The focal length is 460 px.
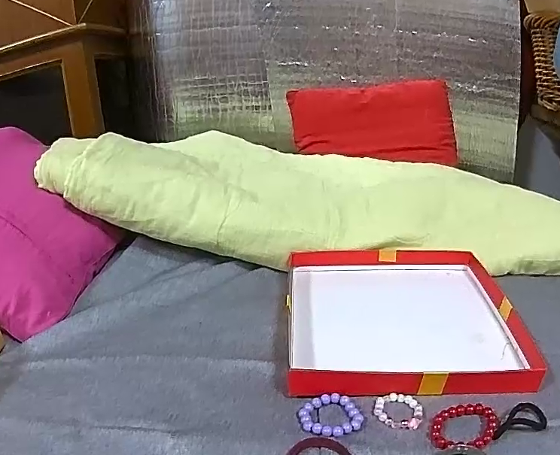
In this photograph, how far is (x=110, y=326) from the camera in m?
0.526

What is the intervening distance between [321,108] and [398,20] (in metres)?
0.324

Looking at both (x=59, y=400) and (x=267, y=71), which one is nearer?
(x=59, y=400)

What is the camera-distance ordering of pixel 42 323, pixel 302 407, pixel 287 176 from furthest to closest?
pixel 287 176 > pixel 42 323 > pixel 302 407

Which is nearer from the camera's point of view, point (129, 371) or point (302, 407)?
point (302, 407)

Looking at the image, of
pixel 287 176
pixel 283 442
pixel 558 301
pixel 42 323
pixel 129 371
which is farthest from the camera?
pixel 287 176

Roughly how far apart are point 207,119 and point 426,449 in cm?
105.4

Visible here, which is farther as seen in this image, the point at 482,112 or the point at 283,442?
the point at 482,112

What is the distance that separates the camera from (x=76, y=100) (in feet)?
3.269

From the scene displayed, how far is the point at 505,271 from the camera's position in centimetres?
64.2

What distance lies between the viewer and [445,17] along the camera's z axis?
41.93 inches

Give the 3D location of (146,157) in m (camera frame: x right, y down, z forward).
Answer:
(-0.199, -0.113, 0.685)

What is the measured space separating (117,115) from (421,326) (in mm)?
941

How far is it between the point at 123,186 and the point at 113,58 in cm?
64.4

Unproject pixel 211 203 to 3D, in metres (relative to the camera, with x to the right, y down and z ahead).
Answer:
(-0.094, -0.034, 0.637)

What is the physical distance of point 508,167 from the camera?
3.834 feet

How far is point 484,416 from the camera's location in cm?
36.9

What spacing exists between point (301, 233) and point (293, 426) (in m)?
0.313

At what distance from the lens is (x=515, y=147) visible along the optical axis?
114.3 cm

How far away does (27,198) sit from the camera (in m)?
0.615

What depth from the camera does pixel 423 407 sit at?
38.8cm

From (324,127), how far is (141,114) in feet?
1.593

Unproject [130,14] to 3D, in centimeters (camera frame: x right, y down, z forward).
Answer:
(-37.0, -60.4, 112.7)
